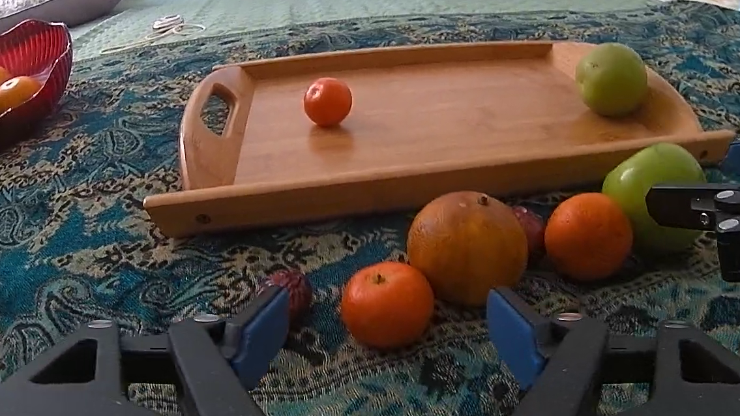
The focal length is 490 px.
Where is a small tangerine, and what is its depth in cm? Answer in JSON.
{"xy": [328, 101], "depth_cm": 33.5}
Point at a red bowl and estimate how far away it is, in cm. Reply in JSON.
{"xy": [48, 52], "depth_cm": 48.0}
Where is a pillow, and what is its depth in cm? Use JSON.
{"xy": [35, 6], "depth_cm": 100.6}
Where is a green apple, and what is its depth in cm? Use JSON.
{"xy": [612, 79], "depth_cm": 32.7}
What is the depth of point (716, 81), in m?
0.446
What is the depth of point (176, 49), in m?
0.640
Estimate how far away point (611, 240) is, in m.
0.195
